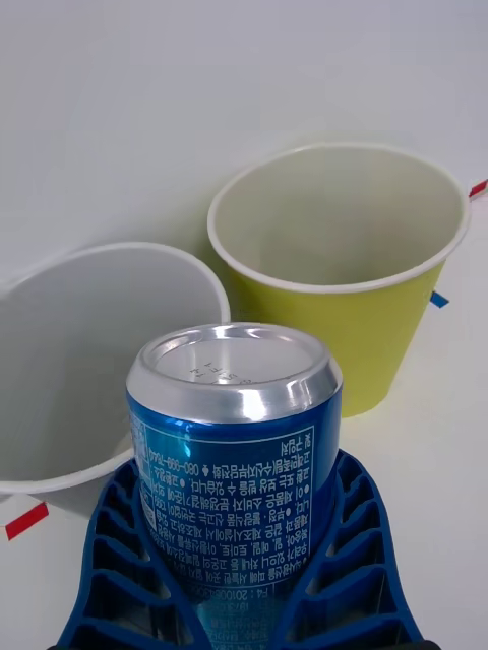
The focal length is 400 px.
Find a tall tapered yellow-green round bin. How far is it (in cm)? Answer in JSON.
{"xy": [351, 289], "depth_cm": 26.8}
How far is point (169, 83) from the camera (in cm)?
31.0
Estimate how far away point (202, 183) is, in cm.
37.1
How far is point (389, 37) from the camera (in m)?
0.39
